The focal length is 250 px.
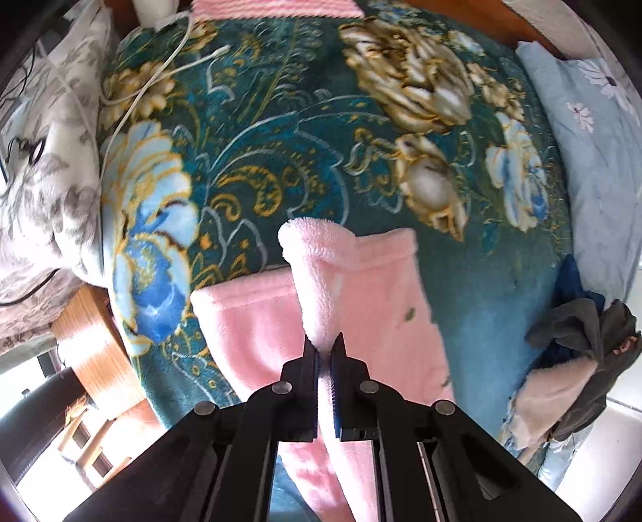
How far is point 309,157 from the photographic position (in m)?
0.216

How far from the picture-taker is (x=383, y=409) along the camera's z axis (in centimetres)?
6.5

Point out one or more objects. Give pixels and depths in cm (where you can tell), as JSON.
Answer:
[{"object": "pink ribbed cloth", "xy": [273, 8]}, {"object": "pink fleece garment", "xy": [344, 289]}, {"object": "dark green floral plush blanket", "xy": [280, 120], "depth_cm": 20.3}, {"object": "grey-and-white floral pillow", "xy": [43, 160]}, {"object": "white charging cable", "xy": [160, 76]}]

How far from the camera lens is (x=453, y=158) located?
0.254m

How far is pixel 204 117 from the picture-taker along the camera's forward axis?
0.182 metres

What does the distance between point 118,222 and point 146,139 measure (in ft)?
0.280

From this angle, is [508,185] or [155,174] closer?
[155,174]

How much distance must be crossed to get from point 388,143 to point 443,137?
0.091m

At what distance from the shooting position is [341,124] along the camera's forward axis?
0.219 meters

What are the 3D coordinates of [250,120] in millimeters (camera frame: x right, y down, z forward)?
(-67, -149, 196)

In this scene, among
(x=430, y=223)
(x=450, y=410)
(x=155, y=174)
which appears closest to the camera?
(x=450, y=410)

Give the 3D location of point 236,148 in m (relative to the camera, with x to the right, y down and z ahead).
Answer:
(-0.076, -0.117, 0.196)

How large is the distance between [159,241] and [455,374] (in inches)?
14.62

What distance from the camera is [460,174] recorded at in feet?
0.846

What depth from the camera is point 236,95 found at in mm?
187

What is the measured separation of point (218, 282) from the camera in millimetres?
203

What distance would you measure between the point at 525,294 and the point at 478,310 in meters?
0.131

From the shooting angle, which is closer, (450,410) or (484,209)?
(450,410)
